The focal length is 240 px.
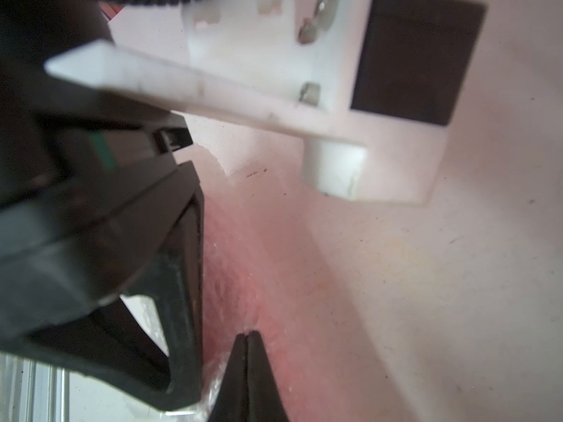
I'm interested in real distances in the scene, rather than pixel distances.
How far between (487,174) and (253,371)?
0.158m

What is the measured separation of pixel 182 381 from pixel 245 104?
0.295 feet

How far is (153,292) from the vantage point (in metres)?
0.067

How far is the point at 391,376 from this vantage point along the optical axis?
0.131 meters

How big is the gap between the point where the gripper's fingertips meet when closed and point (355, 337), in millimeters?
71

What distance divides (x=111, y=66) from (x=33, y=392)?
0.971 feet

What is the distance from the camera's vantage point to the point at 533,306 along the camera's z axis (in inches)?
4.95

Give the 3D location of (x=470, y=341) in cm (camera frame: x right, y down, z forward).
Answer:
(9.0, 5.9, 12.7)

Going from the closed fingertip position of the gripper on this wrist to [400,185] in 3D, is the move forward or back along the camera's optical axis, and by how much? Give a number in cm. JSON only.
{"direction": "back", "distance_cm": 2.8}

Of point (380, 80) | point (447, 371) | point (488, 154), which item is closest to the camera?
point (380, 80)

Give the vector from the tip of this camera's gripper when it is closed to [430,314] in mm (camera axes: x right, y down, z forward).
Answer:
(88, 0, 39)

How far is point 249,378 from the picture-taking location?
67mm

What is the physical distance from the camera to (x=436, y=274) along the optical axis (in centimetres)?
13.9

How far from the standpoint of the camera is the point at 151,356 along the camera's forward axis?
0.288 ft

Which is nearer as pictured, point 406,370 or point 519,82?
point 406,370

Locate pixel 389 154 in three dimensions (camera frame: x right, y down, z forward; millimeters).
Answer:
(27, -13, 64)

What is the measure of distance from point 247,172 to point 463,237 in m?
0.141

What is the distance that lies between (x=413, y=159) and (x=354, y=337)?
0.108m

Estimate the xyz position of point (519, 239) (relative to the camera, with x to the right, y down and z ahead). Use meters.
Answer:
(0.118, 0.013, 0.134)

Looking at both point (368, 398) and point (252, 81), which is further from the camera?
point (368, 398)

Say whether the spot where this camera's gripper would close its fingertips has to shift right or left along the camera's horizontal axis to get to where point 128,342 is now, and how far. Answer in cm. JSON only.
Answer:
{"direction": "left", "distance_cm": 4.6}

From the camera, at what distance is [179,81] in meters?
0.046

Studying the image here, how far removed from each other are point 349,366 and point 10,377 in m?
0.311

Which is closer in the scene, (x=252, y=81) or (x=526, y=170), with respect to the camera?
(x=252, y=81)

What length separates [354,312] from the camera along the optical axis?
143mm

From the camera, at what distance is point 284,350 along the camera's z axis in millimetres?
135

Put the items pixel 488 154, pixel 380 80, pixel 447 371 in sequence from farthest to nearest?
1. pixel 488 154
2. pixel 447 371
3. pixel 380 80
